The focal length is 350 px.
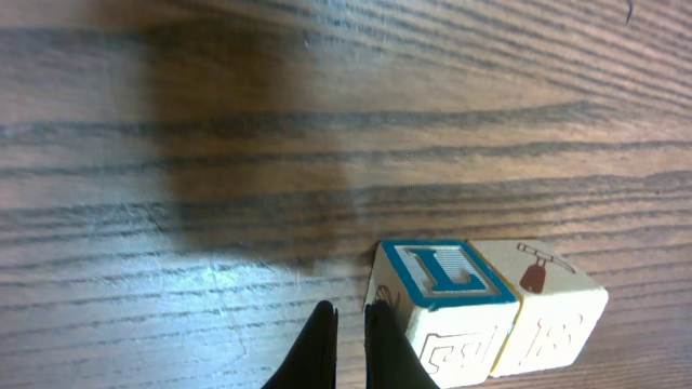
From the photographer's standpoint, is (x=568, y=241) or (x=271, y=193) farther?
(x=568, y=241)

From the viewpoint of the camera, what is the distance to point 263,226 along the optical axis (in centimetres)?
9.5

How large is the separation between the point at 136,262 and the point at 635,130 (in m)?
0.155

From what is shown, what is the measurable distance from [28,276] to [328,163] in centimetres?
7.9

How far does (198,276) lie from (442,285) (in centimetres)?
6.7

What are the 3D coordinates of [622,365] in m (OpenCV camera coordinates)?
(0.145, 0.090, 0.183)

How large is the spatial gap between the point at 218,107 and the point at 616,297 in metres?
0.178

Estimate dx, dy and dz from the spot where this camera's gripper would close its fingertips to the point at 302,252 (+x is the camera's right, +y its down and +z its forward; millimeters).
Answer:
(-12, -17, 7)

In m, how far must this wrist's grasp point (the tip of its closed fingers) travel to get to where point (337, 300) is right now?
0.019

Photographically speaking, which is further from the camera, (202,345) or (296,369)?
(202,345)

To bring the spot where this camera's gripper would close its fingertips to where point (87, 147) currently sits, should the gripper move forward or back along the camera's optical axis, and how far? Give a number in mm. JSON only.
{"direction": "back", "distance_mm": 19}

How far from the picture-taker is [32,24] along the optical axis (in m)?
0.065

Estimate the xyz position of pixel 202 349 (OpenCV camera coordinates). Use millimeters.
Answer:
(-45, 48, 109)

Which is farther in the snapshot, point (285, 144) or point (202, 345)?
point (202, 345)

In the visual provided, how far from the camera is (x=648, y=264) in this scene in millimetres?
148

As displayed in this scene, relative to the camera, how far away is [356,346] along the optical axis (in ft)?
0.412

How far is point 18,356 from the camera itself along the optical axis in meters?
0.094

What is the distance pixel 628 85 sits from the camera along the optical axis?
0.344 feet

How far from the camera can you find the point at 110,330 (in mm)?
98

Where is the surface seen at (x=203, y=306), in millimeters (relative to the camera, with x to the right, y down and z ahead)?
(-42, 32, 102)

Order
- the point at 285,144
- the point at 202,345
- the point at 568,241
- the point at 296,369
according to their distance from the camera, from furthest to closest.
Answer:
1. the point at 568,241
2. the point at 202,345
3. the point at 285,144
4. the point at 296,369

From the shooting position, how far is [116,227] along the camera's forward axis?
0.280ft

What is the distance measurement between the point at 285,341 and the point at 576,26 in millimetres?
126

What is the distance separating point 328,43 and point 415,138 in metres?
0.034

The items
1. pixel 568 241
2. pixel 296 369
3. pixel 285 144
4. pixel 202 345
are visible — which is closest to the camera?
pixel 296 369

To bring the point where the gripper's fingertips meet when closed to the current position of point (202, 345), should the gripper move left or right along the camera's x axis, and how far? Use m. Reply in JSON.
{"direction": "left", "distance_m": 0.044}

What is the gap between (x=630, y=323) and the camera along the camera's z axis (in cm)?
16.6
